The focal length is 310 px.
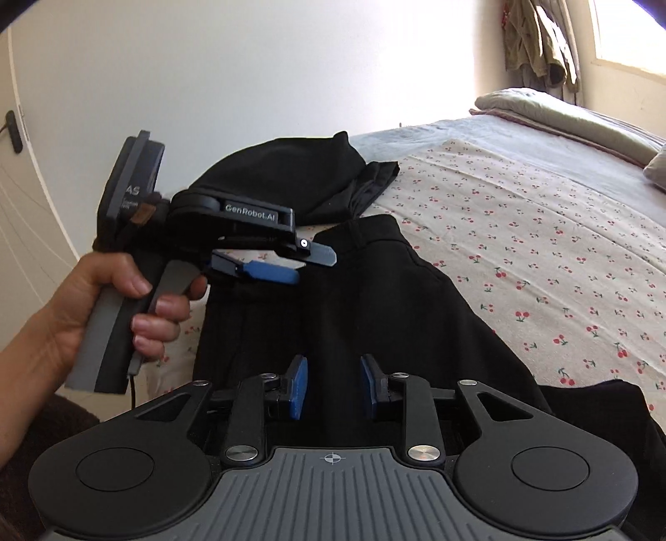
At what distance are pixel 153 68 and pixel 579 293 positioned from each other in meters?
1.430

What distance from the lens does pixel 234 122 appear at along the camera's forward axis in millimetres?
1139

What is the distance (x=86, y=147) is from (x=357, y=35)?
1341 millimetres

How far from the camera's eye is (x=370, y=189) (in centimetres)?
49.3

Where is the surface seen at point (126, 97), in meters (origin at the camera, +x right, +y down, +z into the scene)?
(-0.814, -0.750, 0.836)

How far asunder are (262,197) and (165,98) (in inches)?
38.40

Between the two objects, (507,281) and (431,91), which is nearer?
(507,281)

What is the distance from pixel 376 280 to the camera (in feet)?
0.905

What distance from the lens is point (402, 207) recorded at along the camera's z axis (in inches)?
17.97

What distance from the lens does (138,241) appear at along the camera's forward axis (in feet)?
0.578

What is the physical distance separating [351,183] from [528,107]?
0.955m

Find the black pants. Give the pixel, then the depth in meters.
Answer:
(374, 300), 0.262 meters

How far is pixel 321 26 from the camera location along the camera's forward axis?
1061 mm

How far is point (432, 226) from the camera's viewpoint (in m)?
0.400

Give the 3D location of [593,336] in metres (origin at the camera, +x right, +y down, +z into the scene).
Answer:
(0.240, 0.045, 0.210)

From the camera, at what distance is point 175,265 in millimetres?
202

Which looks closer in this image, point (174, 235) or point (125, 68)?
point (174, 235)

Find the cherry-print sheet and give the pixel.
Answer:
[541,233]

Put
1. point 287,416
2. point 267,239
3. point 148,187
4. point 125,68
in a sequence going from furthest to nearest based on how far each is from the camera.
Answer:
1. point 125,68
2. point 267,239
3. point 148,187
4. point 287,416
